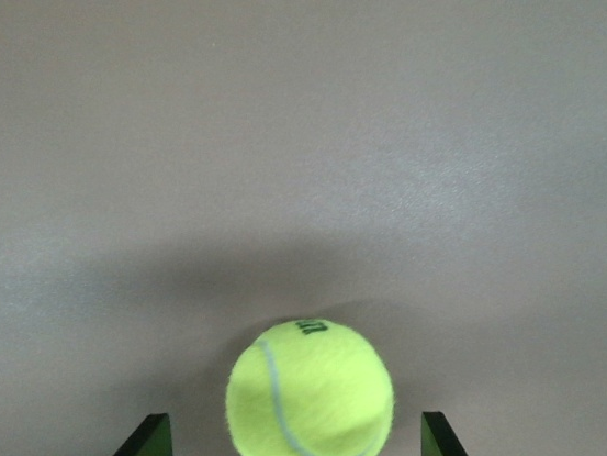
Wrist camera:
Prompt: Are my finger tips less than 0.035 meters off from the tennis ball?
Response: yep

